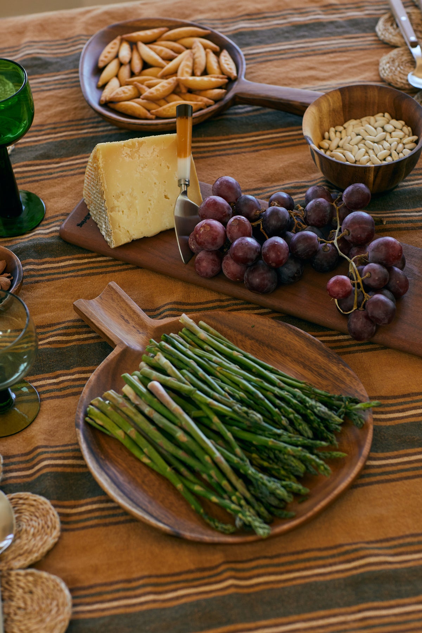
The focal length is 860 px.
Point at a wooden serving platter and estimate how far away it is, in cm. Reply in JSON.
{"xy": [253, 340], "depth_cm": 81.7}
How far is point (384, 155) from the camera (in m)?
0.905
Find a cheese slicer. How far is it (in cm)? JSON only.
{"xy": [183, 178], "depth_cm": 90.6}
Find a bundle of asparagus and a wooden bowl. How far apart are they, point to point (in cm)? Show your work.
Bundle of asparagus: at (224, 426), depth ≈ 73.1 cm
Wooden bowl: at (162, 124), depth ≈ 98.9 cm
Difference in the image plane ≈ 32.1 cm
Depth difference = 98.9 - 73.1 = 25.8 cm
Total distance = √(difference in the image plane² + depth difference²) = √(32.1² + 25.8²) = 41.2 cm
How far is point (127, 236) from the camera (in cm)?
91.5
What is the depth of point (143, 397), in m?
0.748
